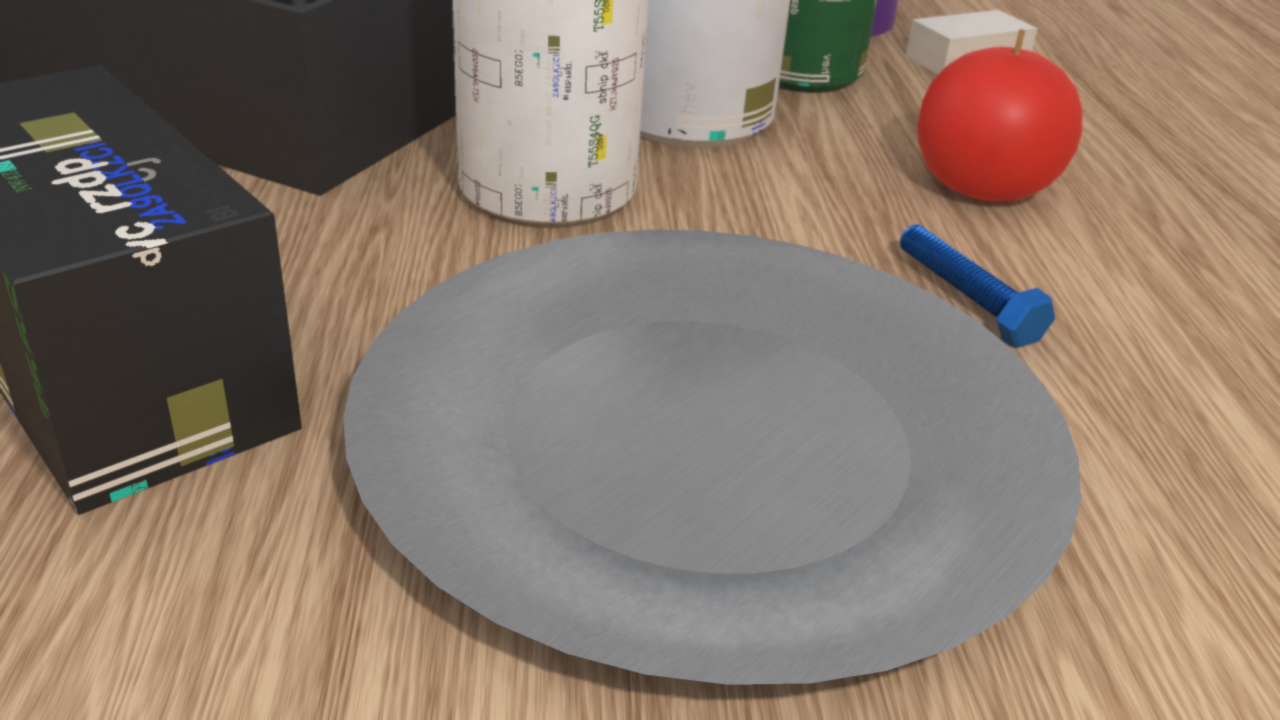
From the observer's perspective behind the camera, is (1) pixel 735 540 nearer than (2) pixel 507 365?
Yes

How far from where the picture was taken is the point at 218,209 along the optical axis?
1.003 feet

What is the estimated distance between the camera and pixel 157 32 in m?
0.468

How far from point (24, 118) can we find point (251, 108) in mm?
127

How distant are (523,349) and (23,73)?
0.299 meters

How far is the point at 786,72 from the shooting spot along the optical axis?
590 mm

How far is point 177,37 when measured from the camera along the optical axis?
46.4 centimetres

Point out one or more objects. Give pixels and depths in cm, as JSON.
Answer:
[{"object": "plate", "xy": [712, 457], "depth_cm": 34.3}, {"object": "block", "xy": [963, 36], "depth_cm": 62.5}]

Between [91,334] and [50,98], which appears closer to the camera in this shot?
[91,334]

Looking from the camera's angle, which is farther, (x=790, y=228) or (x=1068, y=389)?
(x=790, y=228)

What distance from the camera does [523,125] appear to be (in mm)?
434

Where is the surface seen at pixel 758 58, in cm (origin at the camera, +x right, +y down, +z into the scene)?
(5.2, -13.3, 51.6)

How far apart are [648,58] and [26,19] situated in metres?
0.267

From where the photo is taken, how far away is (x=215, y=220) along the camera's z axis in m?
0.301

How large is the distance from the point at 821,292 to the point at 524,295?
0.343 feet

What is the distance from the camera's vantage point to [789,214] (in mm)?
485

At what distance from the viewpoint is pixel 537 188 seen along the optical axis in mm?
448

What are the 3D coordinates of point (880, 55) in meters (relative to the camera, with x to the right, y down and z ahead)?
(0.135, -0.171, 0.654)
